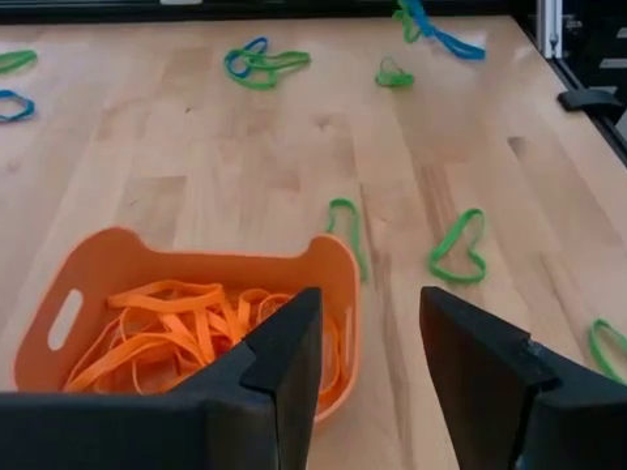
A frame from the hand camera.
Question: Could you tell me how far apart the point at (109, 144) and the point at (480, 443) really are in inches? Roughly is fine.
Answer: 15

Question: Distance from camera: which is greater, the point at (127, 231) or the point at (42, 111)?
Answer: point at (42, 111)

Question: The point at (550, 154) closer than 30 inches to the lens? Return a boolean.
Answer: true

